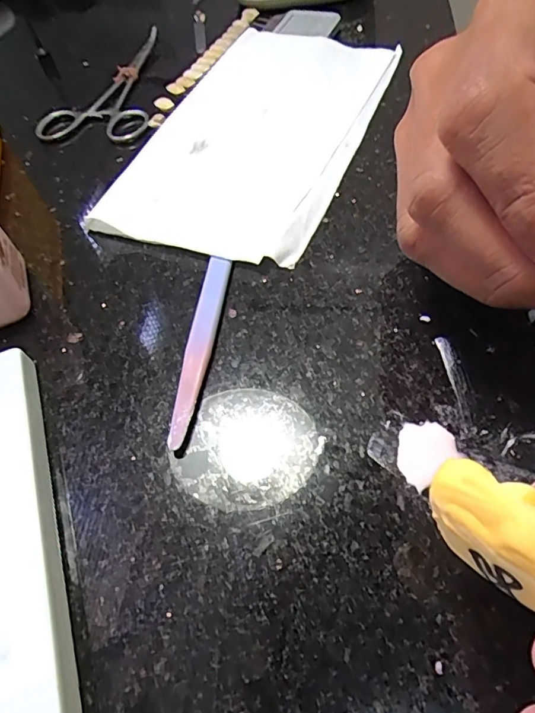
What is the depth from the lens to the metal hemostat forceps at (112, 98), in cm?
29.0
